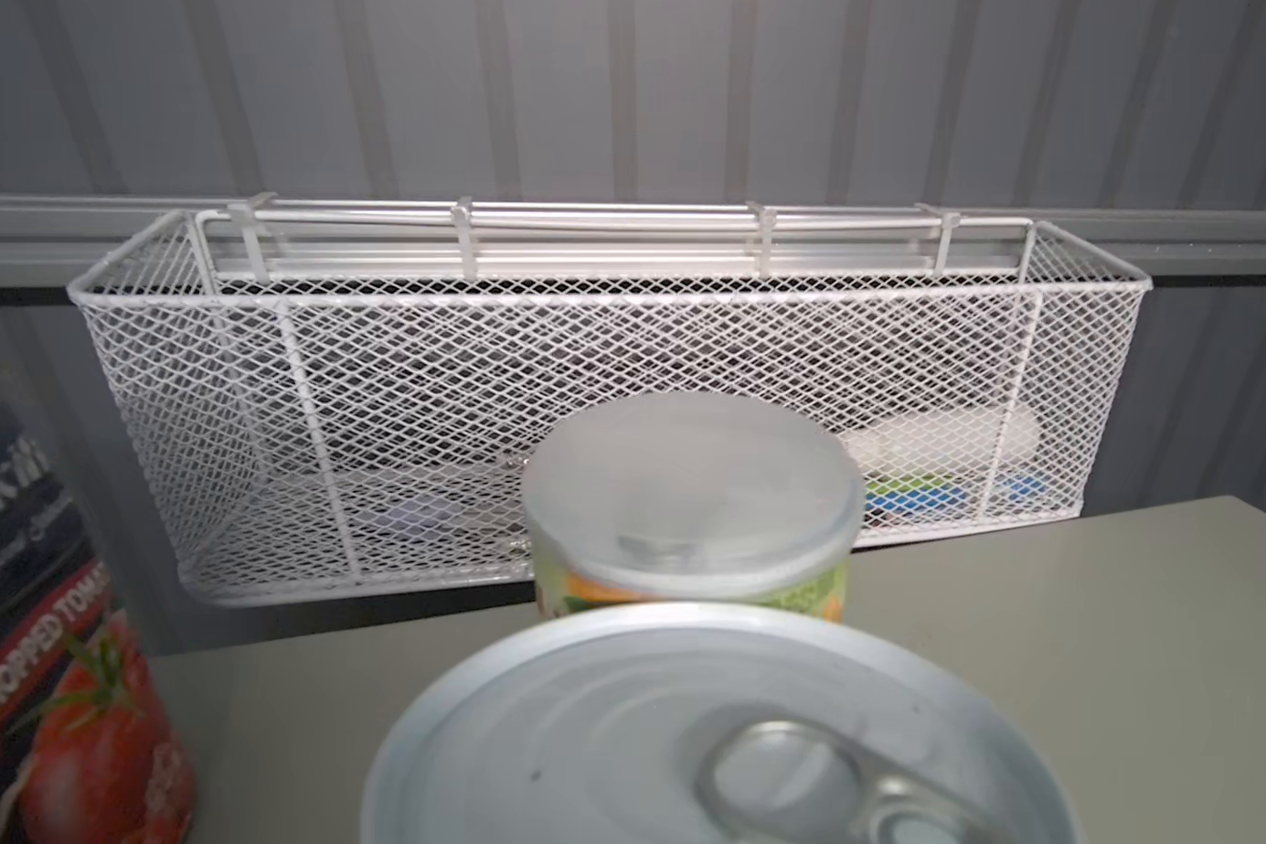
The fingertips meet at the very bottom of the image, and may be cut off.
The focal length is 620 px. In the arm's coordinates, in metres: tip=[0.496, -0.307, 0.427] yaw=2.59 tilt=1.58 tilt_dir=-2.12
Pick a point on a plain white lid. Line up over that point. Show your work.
Plain white lid: at (689, 495)
Where the gripper would land: below the image
Offset right in the image ≈ -0.001 m
Offset up in the image ≈ 0.053 m
Image right, in the arm's axes = (cos(yaw), sin(yaw)) = (cos(2.59), sin(2.59)) = (-0.852, 0.524)
Image up, in the arm's axes = (-sin(yaw), cos(yaw)) = (-0.524, -0.852)
Move = offset right × image right + offset up × image up = -0.001 × (-0.852, 0.524) + 0.053 × (-0.524, -0.852) = (-0.027, -0.046) m
Target = tip + move = (0.496, -0.307) + (-0.027, -0.046) = (0.469, -0.353) m
Length of the move = √((-0.027)² + (-0.046)²) = 0.053 m
Lined up before moving (within 0.02 m)? 0.053 ≥ 0.02, so no
